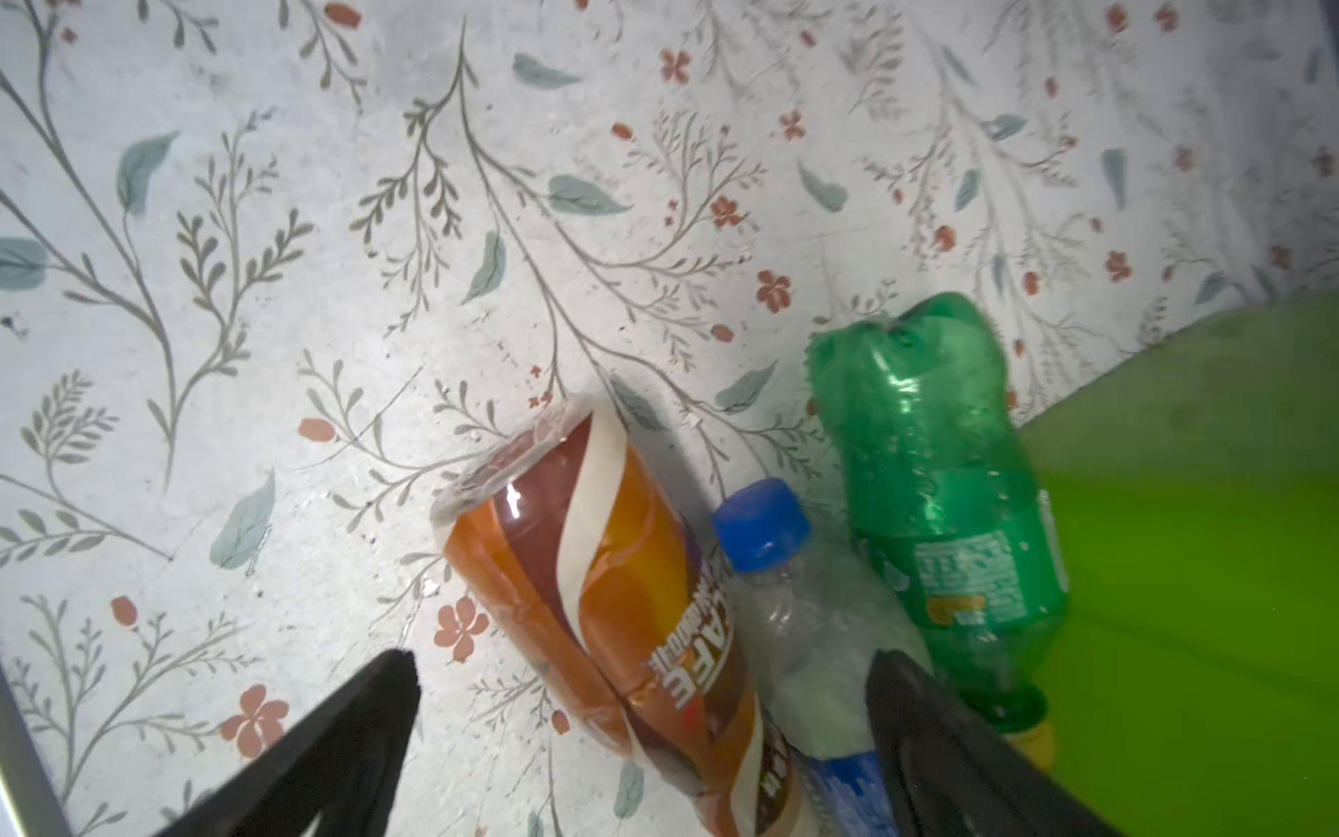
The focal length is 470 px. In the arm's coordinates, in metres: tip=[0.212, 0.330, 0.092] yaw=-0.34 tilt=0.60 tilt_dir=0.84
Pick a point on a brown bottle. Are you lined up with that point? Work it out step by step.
Brown bottle: at (601, 582)
Spot straight below the gripper: (620, 637)
Offset right in the picture ~ -0.005 m
Offset up in the picture ~ 0.013 m
Picture right, in the arm's axes = (cos(yaw), sin(yaw)) = (cos(-0.34), sin(-0.34)) = (0.943, -0.333)
Picture up, in the arm's axes = (-sin(yaw), cos(yaw)) = (0.333, 0.943)
Move = offset right * picture right + offset up * picture up = -0.005 * (0.943, -0.333) + 0.013 * (0.333, 0.943) = (0.000, 0.014) m
New position = tip + move = (0.212, 0.330) + (0.000, 0.014) = (0.212, 0.344) m
Distance to move = sqrt(0.000**2 + 0.014**2) = 0.014 m
Lined up (within 0.02 m)? 0.014 < 0.02, so yes
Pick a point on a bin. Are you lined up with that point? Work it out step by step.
Bin: at (1196, 545)
Spot straight below the gripper: (620, 637)
Offset right in the picture ~ 0.161 m
Offset up in the picture ~ 0.017 m
Picture right, in the arm's axes = (cos(yaw), sin(yaw)) = (cos(-0.34), sin(-0.34)) = (0.943, -0.333)
Picture up, in the arm's axes = (-sin(yaw), cos(yaw)) = (0.333, 0.943)
Move = offset right * picture right + offset up * picture up = 0.161 * (0.943, -0.333) + 0.017 * (0.333, 0.943) = (0.157, -0.038) m
New position = tip + move = (0.212, 0.330) + (0.157, -0.038) = (0.369, 0.292) m
Distance to move = sqrt(0.157**2 + (-0.038)**2) = 0.162 m
Lined up (within 0.02 m)? 0.162 >= 0.02, so no
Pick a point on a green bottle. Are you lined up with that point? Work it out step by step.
Green bottle: at (943, 493)
Spot straight below the gripper: (620, 637)
Offset right in the picture ~ 0.105 m
Offset up in the picture ~ 0.029 m
Picture right, in the arm's axes = (cos(yaw), sin(yaw)) = (cos(-0.34), sin(-0.34)) = (0.943, -0.333)
Picture up, in the arm's axes = (-sin(yaw), cos(yaw)) = (0.333, 0.943)
Move = offset right * picture right + offset up * picture up = 0.105 * (0.943, -0.333) + 0.029 * (0.333, 0.943) = (0.109, -0.008) m
New position = tip + move = (0.212, 0.330) + (0.109, -0.008) = (0.321, 0.322) m
Distance to move = sqrt(0.109**2 + (-0.008)**2) = 0.109 m
Lined up (within 0.02 m)? 0.109 >= 0.02, so no
